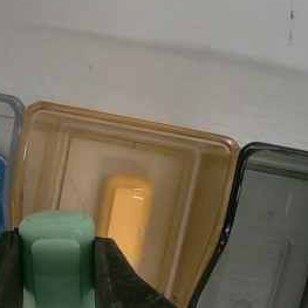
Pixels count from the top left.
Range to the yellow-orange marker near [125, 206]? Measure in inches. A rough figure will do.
9 inches
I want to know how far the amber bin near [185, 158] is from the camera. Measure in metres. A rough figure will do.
0.23 metres
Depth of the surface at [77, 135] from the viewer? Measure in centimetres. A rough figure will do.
23 centimetres
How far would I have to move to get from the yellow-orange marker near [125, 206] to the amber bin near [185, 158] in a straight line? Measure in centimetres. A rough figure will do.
4 centimetres
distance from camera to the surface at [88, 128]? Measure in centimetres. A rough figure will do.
23 centimetres
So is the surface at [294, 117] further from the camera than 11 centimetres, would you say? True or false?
true
